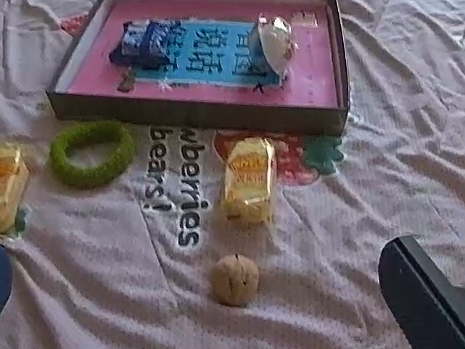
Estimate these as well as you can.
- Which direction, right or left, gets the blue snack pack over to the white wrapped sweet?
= right
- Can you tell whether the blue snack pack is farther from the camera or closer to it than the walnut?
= farther
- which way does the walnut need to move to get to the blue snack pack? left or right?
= left
